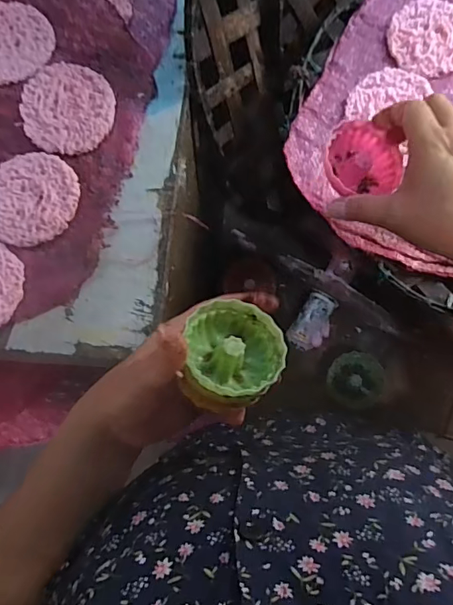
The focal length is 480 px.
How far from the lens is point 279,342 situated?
29.4 cm

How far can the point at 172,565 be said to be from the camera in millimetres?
255

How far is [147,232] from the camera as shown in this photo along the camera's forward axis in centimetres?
39.4

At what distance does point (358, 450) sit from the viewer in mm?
316

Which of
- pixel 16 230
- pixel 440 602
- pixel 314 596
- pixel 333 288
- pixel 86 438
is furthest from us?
pixel 333 288

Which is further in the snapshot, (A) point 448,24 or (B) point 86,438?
(A) point 448,24

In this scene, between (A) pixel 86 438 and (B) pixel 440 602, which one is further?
(A) pixel 86 438

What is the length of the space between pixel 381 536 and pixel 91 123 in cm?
38.0

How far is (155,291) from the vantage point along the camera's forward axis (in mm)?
381

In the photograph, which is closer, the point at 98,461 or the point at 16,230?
the point at 98,461

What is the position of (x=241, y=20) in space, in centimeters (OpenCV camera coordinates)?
(1.4, -24.3, 43.3)

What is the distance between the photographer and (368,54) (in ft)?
1.474

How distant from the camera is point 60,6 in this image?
0.454 m

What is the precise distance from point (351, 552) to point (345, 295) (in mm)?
339

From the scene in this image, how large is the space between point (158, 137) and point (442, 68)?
0.862 feet

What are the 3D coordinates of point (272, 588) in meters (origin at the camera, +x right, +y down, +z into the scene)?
(0.023, 0.142, 0.228)

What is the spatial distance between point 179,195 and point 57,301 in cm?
12.9

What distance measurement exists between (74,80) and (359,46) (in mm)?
256

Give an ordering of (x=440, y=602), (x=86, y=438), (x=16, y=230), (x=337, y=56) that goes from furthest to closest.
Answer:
(x=337, y=56)
(x=16, y=230)
(x=86, y=438)
(x=440, y=602)

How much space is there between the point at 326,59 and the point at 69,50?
0.747ft

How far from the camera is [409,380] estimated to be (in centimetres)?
56.0

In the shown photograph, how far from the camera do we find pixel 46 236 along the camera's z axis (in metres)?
0.400

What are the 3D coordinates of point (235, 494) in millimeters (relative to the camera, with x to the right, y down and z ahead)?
(6, 118, 288)
